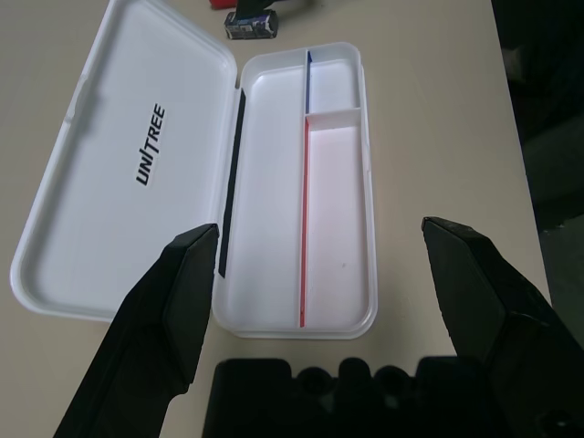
From this vantage point, how far off is the spot at 130,419? -> It's 7 centimetres away.
From this vantage point, how far off is the spot at 130,378? -> It's 7 centimetres away.
From this vantage point, how far off is the spot at 389,27? -> It's 28 centimetres away.
From this vantage point, how far off is the spot at 426,314? -> It's 20 centimetres away.
From this vantage point, how far off is the spot at 257,421? -> It's 6 centimetres away.
From this vantage point, how far off is the spot at 397,251? -> It's 22 centimetres away.
